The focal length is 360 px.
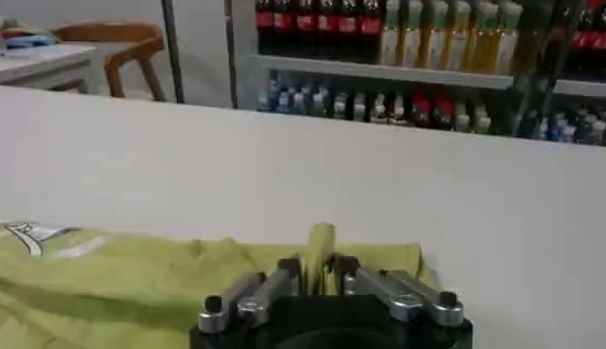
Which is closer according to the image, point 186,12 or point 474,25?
point 474,25

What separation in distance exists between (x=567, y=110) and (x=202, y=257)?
147.9 centimetres

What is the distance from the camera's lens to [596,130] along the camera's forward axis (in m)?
1.141

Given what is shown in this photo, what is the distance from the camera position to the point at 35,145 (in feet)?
1.571

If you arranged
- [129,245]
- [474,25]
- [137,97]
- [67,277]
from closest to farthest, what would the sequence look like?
[67,277]
[129,245]
[474,25]
[137,97]

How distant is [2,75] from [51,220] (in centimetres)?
69.6

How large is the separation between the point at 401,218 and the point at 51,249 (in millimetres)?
313

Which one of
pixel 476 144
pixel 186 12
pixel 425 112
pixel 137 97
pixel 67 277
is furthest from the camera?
pixel 186 12

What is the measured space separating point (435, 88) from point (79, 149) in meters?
1.232

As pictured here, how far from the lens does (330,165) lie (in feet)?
1.444

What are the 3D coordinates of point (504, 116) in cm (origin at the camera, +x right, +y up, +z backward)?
(68.2, 19.7, -119.7)

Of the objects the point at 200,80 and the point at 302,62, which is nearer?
the point at 302,62

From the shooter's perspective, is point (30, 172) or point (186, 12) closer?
point (30, 172)

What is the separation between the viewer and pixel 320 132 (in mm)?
530

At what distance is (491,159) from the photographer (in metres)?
0.466

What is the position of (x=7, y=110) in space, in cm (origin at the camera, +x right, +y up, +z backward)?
(-48.1, 10.3, -58.9)

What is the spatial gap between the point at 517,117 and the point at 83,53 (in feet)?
4.227

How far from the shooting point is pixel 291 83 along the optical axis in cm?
151.2

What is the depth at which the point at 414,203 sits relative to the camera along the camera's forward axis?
1.223 ft

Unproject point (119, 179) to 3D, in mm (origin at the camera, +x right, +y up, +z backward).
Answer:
(-207, -6, -404)

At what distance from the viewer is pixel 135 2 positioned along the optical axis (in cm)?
193.3

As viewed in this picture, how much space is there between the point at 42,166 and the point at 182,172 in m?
0.171

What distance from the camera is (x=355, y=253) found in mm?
292
